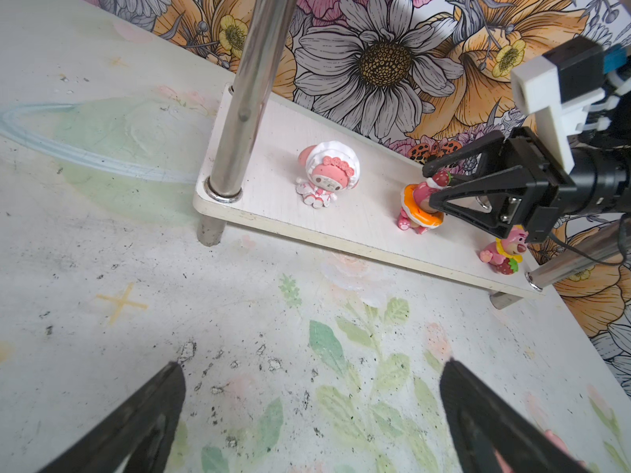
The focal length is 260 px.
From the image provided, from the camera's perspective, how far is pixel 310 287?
288 mm

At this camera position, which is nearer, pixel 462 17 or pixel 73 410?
pixel 73 410

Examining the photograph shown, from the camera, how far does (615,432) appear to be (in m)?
0.402

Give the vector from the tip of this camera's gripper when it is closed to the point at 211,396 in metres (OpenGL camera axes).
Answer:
(-0.074, -0.059, -0.099)

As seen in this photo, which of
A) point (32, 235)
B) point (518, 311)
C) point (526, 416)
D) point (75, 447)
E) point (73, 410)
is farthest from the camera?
point (518, 311)

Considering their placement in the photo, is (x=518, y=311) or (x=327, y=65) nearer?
(x=518, y=311)

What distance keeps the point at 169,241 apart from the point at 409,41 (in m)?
0.534

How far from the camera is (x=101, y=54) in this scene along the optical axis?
13.39 inches

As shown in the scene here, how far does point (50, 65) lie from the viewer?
0.291 metres

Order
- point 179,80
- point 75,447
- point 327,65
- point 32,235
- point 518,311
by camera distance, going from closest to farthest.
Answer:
point 75,447 → point 32,235 → point 179,80 → point 518,311 → point 327,65

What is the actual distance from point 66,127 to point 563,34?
0.816 meters

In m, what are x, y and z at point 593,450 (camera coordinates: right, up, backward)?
(0.362, -0.260, -0.357)

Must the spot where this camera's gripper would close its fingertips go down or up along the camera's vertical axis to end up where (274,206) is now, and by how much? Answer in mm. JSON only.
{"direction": "up", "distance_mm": 73}

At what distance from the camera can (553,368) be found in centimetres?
42.2

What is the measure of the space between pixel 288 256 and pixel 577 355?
1.824 ft

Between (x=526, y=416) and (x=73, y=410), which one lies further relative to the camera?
(x=526, y=416)

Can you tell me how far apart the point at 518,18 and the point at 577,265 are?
432 millimetres

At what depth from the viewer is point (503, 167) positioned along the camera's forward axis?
0.883 feet

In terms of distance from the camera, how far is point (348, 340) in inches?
10.78

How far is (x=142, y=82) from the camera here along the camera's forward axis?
1.141ft

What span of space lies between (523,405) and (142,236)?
1.551 feet

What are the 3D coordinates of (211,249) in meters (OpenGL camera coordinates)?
(-0.101, -0.011, -0.259)

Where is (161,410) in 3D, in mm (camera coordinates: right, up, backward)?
(-47, -49, -82)

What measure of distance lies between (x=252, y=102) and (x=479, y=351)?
0.394 m

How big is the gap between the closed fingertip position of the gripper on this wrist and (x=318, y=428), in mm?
153

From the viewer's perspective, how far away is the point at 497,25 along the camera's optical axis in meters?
0.487

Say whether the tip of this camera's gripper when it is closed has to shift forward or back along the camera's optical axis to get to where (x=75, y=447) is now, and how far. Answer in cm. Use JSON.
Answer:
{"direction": "back", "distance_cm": 3.4}
